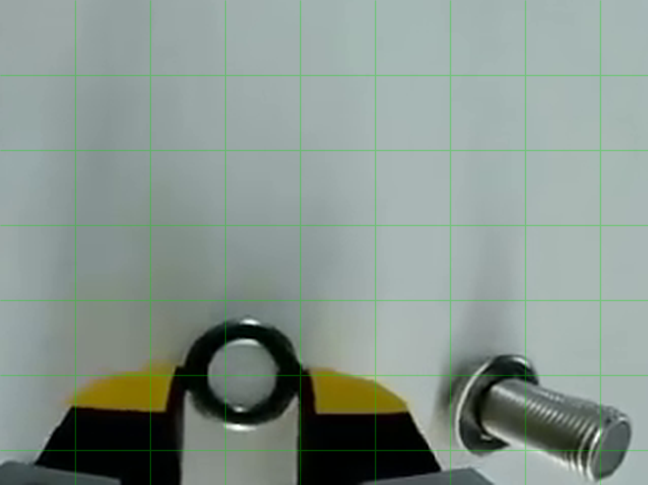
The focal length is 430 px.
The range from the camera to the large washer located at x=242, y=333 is 12.8 centimeters.
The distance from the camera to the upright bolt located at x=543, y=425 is 10.0 centimeters.
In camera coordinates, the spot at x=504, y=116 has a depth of 15.8 centimeters.
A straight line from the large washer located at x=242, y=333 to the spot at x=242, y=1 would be 11.6 centimeters long.
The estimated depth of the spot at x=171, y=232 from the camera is 12.7 centimeters.
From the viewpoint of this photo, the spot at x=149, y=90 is 12.8 centimeters away.
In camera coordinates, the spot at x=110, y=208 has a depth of 12.3 centimeters.
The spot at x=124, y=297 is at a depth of 12.3 centimeters.
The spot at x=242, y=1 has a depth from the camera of 13.8 centimeters.
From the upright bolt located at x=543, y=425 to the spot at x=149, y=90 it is 15.9 centimeters.
